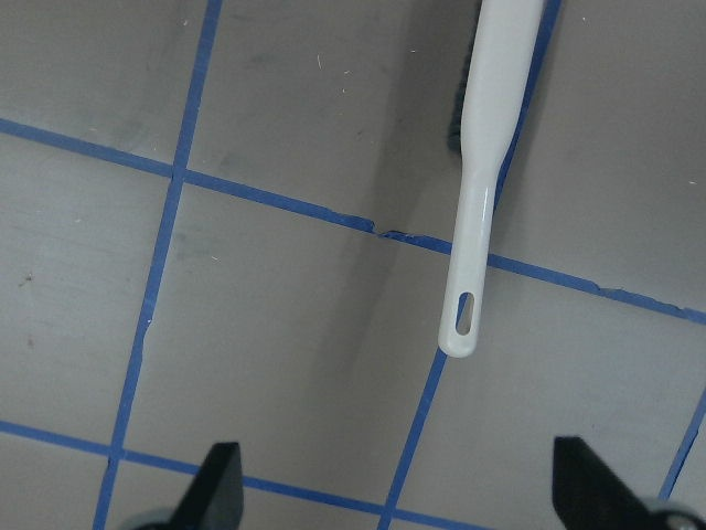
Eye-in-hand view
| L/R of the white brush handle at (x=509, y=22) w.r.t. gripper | right |
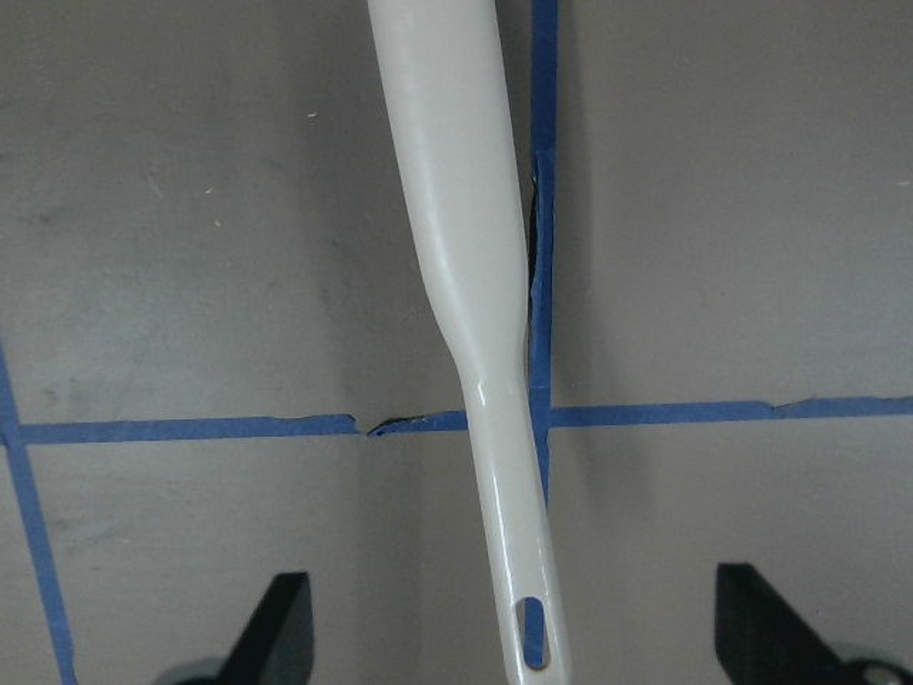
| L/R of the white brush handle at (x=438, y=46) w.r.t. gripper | left |
